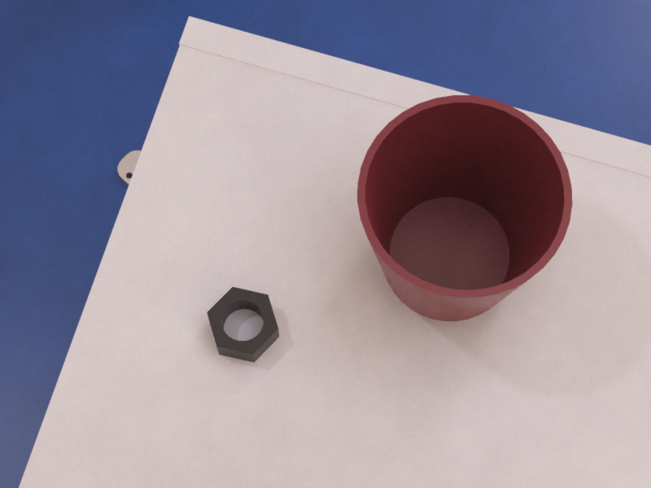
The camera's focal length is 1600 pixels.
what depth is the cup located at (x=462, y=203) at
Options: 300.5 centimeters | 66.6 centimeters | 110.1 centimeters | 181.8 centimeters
66.6 centimeters

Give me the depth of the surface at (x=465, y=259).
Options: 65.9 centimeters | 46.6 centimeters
65.9 centimeters

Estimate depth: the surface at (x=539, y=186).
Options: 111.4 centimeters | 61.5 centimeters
61.5 centimeters

